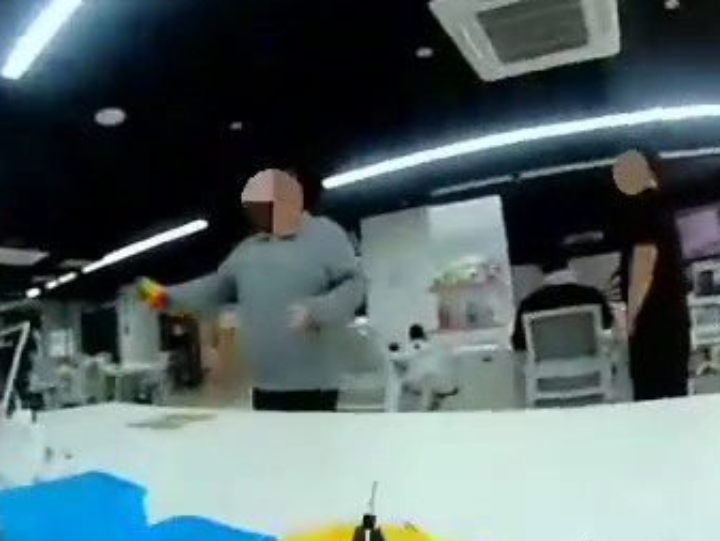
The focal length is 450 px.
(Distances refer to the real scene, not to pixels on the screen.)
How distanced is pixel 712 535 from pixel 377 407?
228.5 centimetres

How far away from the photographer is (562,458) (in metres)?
0.510

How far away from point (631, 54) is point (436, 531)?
3069 mm

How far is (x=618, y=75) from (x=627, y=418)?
286.7 cm

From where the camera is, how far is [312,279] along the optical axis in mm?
1389

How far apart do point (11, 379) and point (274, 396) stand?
97.0 centimetres

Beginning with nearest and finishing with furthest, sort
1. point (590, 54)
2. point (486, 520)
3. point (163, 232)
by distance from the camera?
point (486, 520) < point (590, 54) < point (163, 232)

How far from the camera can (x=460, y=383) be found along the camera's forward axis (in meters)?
2.954

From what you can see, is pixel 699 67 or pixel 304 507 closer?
pixel 304 507

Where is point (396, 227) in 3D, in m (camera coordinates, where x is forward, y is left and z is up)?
(4.590, -0.369, 0.439)

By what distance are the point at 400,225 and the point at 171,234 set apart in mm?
2496

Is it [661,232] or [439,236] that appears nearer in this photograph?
[661,232]

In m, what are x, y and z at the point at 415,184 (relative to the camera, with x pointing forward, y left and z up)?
(4.648, -0.577, 0.900)

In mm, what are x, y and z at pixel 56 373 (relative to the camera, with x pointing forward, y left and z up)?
(4075, 3361, -1048)

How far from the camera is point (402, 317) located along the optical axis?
439.0 cm

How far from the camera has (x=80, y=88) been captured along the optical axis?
2.403m

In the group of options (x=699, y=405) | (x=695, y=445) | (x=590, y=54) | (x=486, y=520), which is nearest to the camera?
(x=486, y=520)

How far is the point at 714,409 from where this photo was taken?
1.837ft

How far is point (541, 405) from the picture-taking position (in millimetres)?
2310

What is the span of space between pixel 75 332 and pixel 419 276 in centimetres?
394.8

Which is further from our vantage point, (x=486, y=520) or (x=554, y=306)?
(x=554, y=306)

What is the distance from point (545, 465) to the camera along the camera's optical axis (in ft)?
1.635

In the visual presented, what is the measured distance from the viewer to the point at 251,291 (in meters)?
1.410
